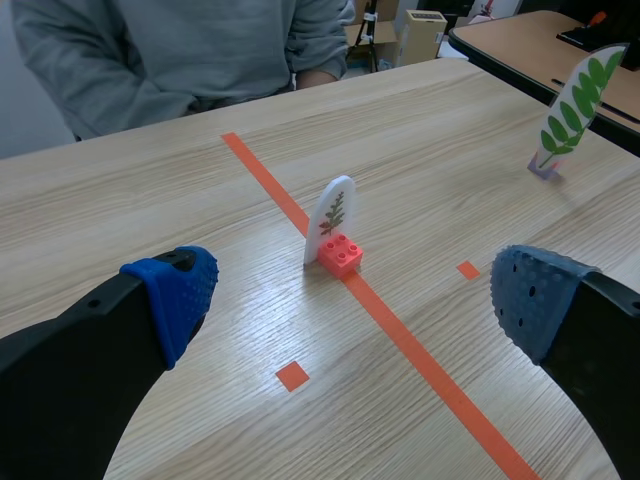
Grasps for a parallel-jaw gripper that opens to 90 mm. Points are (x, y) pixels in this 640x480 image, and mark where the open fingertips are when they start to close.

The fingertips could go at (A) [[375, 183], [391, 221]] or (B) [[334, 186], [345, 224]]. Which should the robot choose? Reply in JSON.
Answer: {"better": "B", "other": "misses"}

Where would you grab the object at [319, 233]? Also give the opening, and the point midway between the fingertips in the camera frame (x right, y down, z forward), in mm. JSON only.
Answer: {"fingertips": [[319, 188], [355, 223]], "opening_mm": 51, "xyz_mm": [12, -38, 347]}

